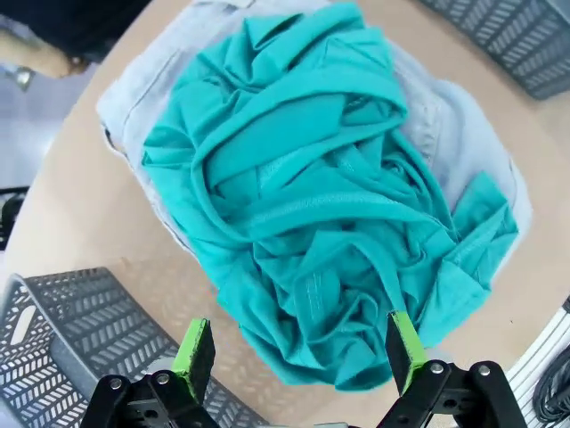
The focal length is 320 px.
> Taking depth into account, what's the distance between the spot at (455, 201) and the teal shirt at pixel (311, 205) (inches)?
3.5 inches
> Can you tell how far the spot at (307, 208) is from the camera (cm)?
15.6 centimeters
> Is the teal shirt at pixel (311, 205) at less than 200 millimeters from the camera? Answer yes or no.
yes
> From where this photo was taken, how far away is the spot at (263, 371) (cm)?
30.9 centimeters
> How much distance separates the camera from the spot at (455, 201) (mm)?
172 millimeters
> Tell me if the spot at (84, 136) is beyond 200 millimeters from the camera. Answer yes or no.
yes
